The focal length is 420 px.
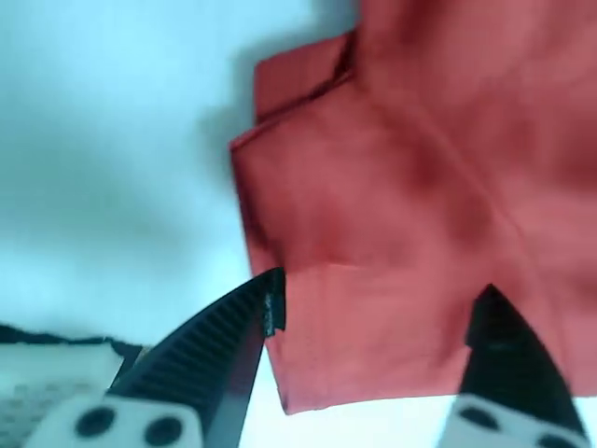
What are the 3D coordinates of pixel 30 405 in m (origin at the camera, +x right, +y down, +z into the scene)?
(-0.094, 0.061, 0.142)

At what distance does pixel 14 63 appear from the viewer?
123 millimetres

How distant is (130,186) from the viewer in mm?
138

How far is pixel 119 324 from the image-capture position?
15.9 centimetres

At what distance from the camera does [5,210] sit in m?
0.141

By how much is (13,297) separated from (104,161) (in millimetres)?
66

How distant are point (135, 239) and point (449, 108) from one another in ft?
0.373

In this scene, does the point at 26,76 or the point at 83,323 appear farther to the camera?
the point at 83,323

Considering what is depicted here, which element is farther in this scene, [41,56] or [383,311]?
[383,311]

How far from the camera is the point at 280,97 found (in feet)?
0.424

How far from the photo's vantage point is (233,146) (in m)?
0.133

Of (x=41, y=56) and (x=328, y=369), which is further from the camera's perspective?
(x=328, y=369)

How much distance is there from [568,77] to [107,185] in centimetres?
15.2

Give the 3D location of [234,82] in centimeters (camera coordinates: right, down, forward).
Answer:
(-2.2, -4.2, 12.6)

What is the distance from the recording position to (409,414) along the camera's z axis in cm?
18.2

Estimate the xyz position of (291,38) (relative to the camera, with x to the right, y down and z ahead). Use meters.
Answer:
(-0.005, -0.054, 0.122)

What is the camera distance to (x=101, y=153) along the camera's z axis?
0.134 meters

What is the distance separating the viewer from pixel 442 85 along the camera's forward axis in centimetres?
13.1

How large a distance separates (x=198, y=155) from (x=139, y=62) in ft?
0.102

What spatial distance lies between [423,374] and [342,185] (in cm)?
8.4

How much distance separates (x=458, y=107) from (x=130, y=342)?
145mm
